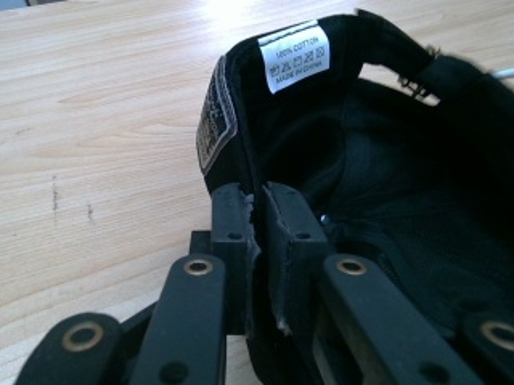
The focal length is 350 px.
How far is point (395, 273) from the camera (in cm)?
18.5
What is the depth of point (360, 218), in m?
0.204
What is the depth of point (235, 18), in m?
0.363
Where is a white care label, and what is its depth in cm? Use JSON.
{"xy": [296, 48], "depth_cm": 15.6}
